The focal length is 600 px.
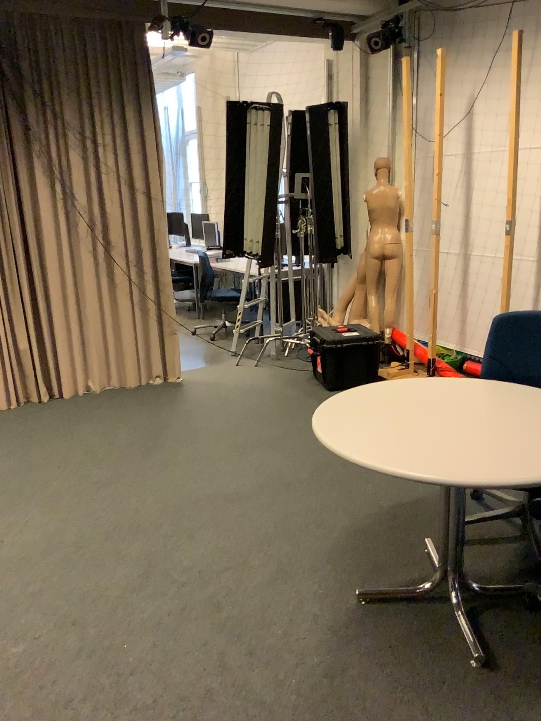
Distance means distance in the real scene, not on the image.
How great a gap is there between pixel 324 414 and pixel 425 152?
10.3 feet

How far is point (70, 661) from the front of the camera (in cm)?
202

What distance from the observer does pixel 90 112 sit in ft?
14.4

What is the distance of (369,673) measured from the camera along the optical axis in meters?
1.92

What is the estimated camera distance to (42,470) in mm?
3461

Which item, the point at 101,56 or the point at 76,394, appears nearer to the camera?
the point at 101,56

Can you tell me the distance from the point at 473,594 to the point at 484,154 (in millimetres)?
3154

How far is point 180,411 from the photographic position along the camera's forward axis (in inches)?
170

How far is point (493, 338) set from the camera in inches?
106

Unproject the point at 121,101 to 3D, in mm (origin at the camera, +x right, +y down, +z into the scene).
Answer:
(-1109, -1881, 4480)

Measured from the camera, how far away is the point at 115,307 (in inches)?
189

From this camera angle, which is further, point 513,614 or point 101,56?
point 101,56

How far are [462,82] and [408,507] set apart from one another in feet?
10.7

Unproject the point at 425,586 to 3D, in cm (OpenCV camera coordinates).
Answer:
(59, 89, 228)

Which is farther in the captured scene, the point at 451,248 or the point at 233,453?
the point at 451,248

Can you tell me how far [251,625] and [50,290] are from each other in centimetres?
319

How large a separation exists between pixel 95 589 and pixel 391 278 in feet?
11.1

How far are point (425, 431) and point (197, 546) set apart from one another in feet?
4.04

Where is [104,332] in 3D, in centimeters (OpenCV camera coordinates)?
(-132, -16, 479)

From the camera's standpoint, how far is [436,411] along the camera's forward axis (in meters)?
2.15

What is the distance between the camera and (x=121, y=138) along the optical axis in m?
4.53

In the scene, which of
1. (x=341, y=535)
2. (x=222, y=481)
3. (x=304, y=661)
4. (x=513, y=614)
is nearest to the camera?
(x=304, y=661)

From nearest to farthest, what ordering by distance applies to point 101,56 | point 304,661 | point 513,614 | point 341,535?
1. point 304,661
2. point 513,614
3. point 341,535
4. point 101,56
